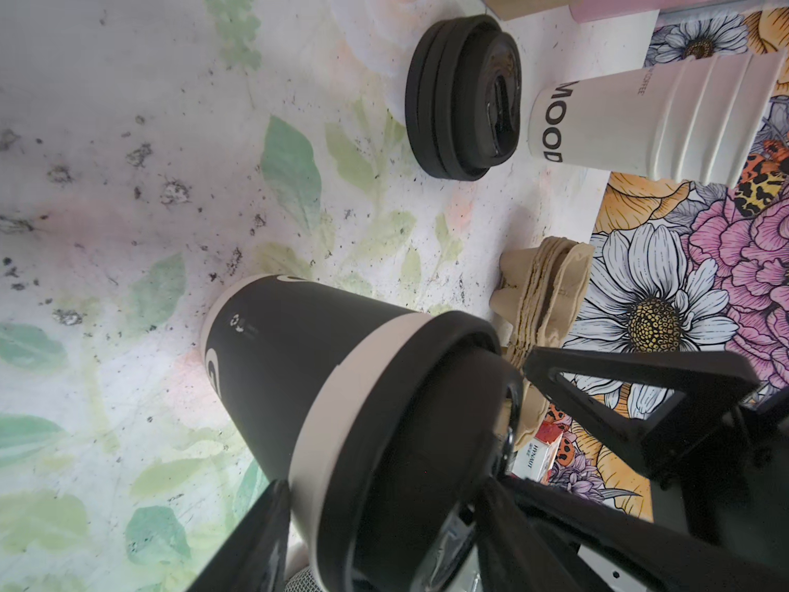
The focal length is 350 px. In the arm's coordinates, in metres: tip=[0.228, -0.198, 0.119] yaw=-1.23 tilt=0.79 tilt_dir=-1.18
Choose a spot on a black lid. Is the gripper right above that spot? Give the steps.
Black lid: at (412, 432)
Spot straight below the gripper: (387, 501)
Offset right in the picture ≈ 0.005 m
Offset up in the picture ≈ 0.023 m
Picture right, in the arm's axes = (cos(yaw), sin(yaw)) = (cos(-1.23), sin(-1.23)) = (0.334, -0.942)
Picture up, in the arm's axes = (-sin(yaw), cos(yaw)) = (0.942, 0.334)
Move = offset right × picture right + offset up × picture up = 0.005 × (0.334, -0.942) + 0.023 × (0.942, 0.334) = (0.023, 0.003) m
Target = tip + move = (0.228, -0.198) + (0.023, 0.003) = (0.251, -0.195) m
Length of the move = √(0.023² + 0.003²) = 0.023 m
Lined up (within 0.02 m)? 0.023 ≥ 0.02, so no
